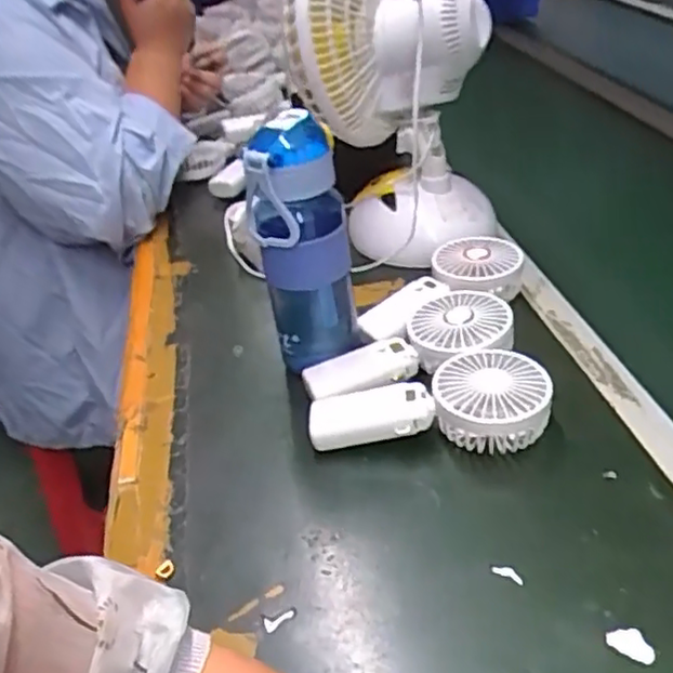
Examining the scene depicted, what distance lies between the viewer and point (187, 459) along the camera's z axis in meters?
0.58

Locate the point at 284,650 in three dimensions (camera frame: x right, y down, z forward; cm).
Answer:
(-3.2, 18.9, 43.3)

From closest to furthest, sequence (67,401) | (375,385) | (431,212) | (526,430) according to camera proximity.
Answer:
(526,430) → (375,385) → (431,212) → (67,401)

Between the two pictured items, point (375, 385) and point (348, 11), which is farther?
point (348, 11)

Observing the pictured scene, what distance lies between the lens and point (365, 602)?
45.8 centimetres

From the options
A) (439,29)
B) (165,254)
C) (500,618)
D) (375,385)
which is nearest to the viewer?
(500,618)

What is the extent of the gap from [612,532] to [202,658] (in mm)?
270

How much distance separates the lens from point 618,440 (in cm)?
54.1

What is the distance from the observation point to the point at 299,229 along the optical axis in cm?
54.9

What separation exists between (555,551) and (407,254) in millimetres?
390

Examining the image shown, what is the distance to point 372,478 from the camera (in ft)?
1.79

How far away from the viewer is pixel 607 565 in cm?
44.9

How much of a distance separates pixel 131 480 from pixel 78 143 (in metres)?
0.47

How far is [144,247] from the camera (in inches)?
35.10

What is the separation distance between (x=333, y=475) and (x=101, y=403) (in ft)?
1.95

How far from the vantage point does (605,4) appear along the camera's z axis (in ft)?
6.79

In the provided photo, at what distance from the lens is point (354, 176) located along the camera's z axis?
2.814 ft

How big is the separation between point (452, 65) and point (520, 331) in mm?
266

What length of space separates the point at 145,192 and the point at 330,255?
1.388 feet

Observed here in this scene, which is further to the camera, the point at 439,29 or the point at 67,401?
the point at 67,401

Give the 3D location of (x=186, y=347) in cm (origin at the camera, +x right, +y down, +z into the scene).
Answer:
(-15.0, 1.1, 72.1)

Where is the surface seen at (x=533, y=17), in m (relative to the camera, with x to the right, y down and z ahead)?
(0.463, -0.747, 1.687)
